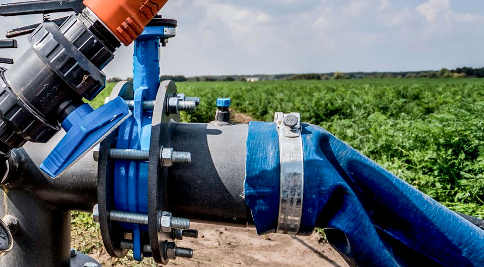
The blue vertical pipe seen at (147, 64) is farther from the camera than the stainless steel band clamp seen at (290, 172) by 143 mm.
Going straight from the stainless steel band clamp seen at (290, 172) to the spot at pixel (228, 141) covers 115 mm.
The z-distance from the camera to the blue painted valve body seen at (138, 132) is 832 mm.
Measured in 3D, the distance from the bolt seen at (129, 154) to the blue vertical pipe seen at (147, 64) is 176 mm.
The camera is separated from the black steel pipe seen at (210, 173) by 815 mm.
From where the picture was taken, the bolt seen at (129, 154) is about 789 mm away.
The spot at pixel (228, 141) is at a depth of 832 mm.
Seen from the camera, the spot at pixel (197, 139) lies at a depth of 840 mm.
